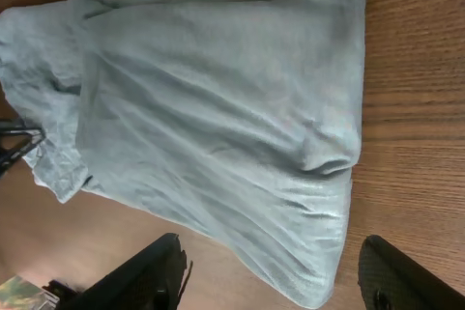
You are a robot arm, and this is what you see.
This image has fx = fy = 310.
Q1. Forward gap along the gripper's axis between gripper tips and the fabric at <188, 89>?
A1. The fabric at <188, 89> is 5.6 in ahead.

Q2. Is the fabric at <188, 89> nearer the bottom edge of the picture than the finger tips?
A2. No.

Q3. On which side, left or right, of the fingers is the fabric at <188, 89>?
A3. The answer is left.

